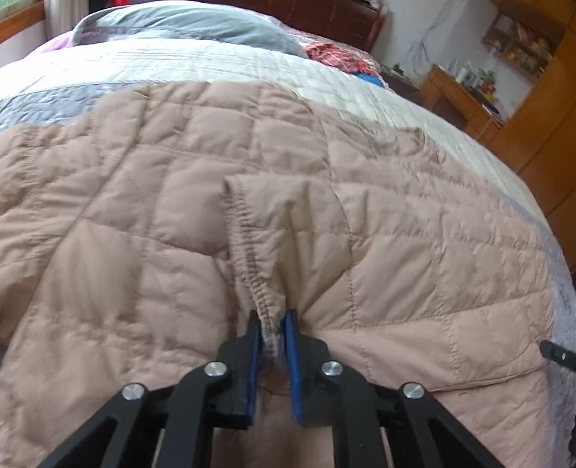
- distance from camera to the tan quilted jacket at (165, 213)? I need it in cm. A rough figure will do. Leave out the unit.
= 12
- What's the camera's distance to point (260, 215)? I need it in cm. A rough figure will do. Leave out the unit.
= 13
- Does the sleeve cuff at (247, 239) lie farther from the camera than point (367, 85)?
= No
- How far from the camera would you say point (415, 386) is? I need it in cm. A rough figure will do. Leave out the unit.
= 6
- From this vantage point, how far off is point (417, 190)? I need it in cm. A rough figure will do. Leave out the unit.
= 21
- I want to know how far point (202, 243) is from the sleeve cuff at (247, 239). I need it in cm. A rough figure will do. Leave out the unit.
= 2
